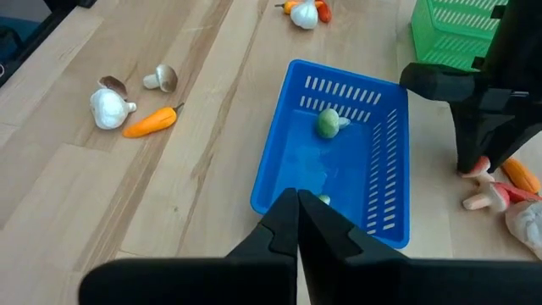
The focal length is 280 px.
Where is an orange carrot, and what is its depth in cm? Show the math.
Pixel: (161, 119)
Opposite edges: (126, 136), (176, 111)
Size in pixels = √((176 − 126)² + (136 − 111)²) = 56 px
Physical size ≈ 5.3 cm
Distance from the camera = focal length × physical size / size in pixels = 280 × 5.3 / 56 = 26.5 cm
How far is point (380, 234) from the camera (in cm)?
21.4
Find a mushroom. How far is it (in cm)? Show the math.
Pixel: (163, 80)
Opposite edges: (149, 75), (177, 80)
Size in pixels = √((177 − 149)² + (80 − 75)²) = 28 px
Physical size ≈ 3.0 cm
Distance from the camera = focal length × physical size / size in pixels = 280 × 3.0 / 28 = 30.0 cm
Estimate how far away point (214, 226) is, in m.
0.236
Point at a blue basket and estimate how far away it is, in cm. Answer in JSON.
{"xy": [351, 168], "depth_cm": 27.3}
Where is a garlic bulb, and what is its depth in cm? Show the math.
Pixel: (303, 15)
Opposite edges: (290, 14), (318, 14)
Size in pixels = 318 − 290 = 28 px
Physical size ≈ 3.5 cm
Distance from the camera = focal length × physical size / size in pixels = 280 × 3.5 / 28 = 35.0 cm
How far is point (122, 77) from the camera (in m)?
0.301
